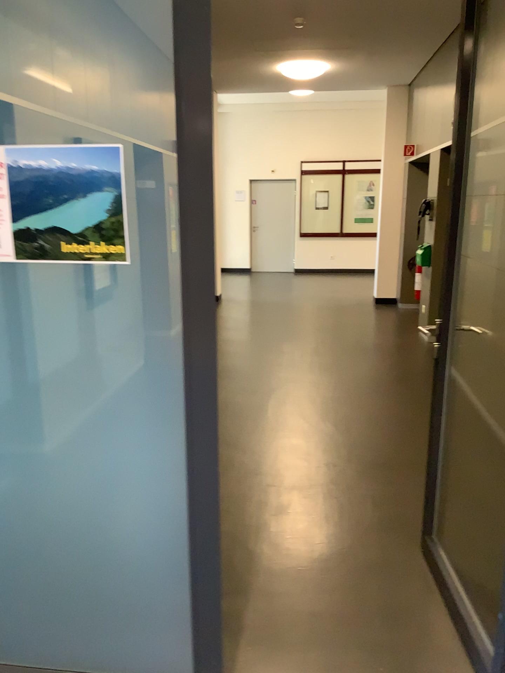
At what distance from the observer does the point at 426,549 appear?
2.52 metres

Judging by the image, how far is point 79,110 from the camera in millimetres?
1402

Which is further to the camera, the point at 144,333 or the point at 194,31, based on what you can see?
the point at 144,333

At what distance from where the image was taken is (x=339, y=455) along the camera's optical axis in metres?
3.52

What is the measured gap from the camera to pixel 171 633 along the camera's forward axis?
1.72m

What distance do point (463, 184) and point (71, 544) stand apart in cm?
186

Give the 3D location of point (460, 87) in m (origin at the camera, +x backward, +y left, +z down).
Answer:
(-2.13, -0.79, -0.92)

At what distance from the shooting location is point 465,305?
90.2 inches

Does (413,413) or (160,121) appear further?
(413,413)

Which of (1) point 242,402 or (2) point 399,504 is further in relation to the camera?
(1) point 242,402

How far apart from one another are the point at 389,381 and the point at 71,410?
3.74 meters

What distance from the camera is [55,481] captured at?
1.64 m

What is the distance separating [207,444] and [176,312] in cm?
36

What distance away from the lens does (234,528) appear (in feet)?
9.01

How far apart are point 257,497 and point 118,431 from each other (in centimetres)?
163

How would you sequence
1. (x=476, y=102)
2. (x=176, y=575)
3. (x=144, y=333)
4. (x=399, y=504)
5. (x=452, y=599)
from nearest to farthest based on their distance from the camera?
(x=144, y=333)
(x=176, y=575)
(x=476, y=102)
(x=452, y=599)
(x=399, y=504)

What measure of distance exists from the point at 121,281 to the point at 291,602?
151 cm

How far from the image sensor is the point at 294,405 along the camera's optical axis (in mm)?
4344

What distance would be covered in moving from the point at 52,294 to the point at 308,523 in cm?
184

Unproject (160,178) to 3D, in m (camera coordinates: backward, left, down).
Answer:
(-1.40, 0.23, -0.37)

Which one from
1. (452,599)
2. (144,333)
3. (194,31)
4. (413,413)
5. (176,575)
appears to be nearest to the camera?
(194,31)

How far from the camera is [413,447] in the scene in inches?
143

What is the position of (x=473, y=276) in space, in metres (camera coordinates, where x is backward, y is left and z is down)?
(-2.26, -0.89, -0.21)
